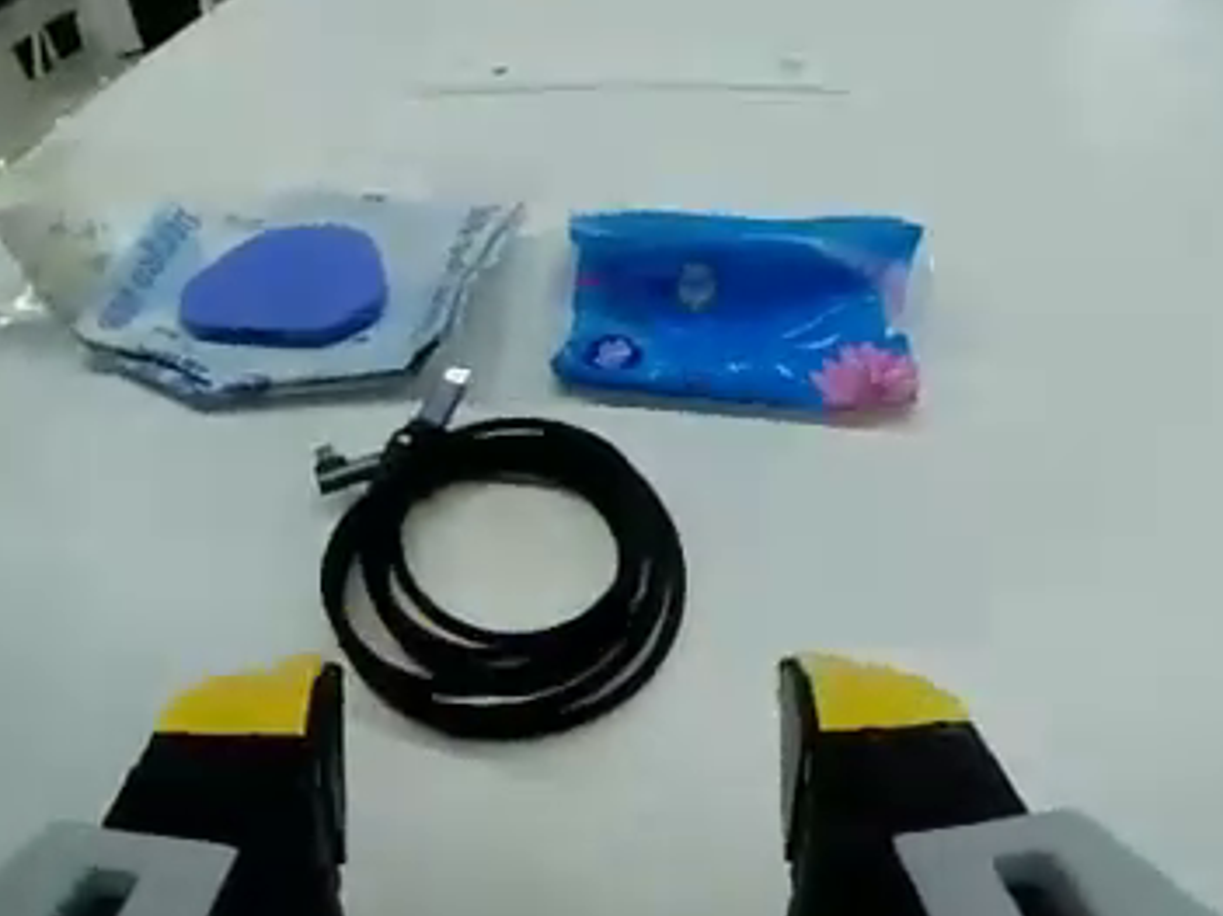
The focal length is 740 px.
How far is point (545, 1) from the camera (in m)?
0.596
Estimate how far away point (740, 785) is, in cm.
16.3
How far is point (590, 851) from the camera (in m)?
0.155
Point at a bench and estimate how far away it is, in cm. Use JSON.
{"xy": [1168, 304], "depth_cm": 25.2}
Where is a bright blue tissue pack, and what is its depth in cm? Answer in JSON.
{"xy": [743, 311], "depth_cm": 26.6}
